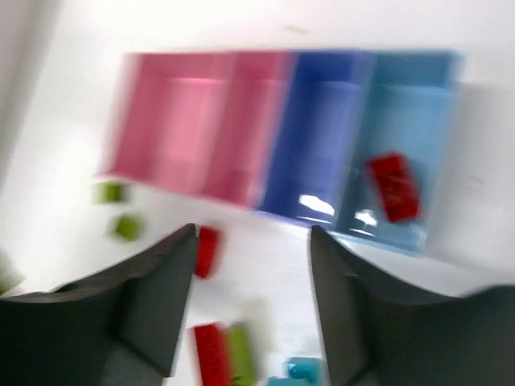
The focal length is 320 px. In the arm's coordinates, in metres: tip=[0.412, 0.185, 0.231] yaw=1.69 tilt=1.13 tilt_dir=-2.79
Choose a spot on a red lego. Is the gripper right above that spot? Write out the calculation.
Red lego: at (394, 181)
Going straight down, the gripper lands at: (348, 245)
Offset right in the picture ≈ 0.053 m
Offset up in the picture ≈ 0.055 m
Picture right, in the arm's axes = (cos(yaw), sin(yaw)) = (cos(1.69), sin(1.69)) = (-0.119, 0.993)
Picture up, in the arm's axes = (-sin(yaw), cos(yaw)) = (-0.993, -0.119)
Move = offset right × picture right + offset up × picture up = 0.053 × (-0.119, 0.993) + 0.055 × (-0.993, -0.119) = (-0.061, 0.046) m
Target = tip + move = (0.412, 0.185) + (-0.061, 0.046) = (0.351, 0.231) m
Distance to move = √((-0.061)² + 0.046²) = 0.076 m
Lined up (within 0.02 m)? 0.076 ≥ 0.02, so no
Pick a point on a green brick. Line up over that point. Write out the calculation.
Green brick: at (127, 224)
Going straight down, the gripper lands at: (348, 245)
Offset right in the picture ≈ -0.305 m
Offset up in the picture ≈ 0.033 m
Picture right, in the arm's axes = (cos(yaw), sin(yaw)) = (cos(1.69), sin(1.69)) = (-0.119, 0.993)
Picture up, in the arm's axes = (-sin(yaw), cos(yaw)) = (-0.993, -0.119)
Move = offset right × picture right + offset up × picture up = -0.305 × (-0.119, 0.993) + 0.033 × (-0.993, -0.119) = (0.004, -0.307) m
Target = tip + move = (0.412, 0.185) + (0.004, -0.307) = (0.416, -0.122) m
Distance to move = √(0.004² + (-0.307)²) = 0.307 m
Lined up to begin with (within 0.02 m)? 0.307 ≥ 0.02, so no
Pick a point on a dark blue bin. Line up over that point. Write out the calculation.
Dark blue bin: at (330, 80)
Going straight down, the gripper lands at: (348, 245)
Offset right in the picture ≈ -0.005 m
Offset up in the picture ≈ 0.184 m
Picture right, in the arm's axes = (cos(yaw), sin(yaw)) = (cos(1.69), sin(1.69)) = (-0.119, 0.993)
Picture up, in the arm's axes = (-sin(yaw), cos(yaw)) = (-0.993, -0.119)
Move = offset right × picture right + offset up × picture up = -0.005 × (-0.119, 0.993) + 0.184 × (-0.993, -0.119) = (-0.182, -0.027) m
Target = tip + move = (0.412, 0.185) + (-0.182, -0.027) = (0.230, 0.158) m
Distance to move = √((-0.182)² + (-0.027)²) = 0.184 m
Lined up to begin with (within 0.02 m)? 0.184 ≥ 0.02, so no
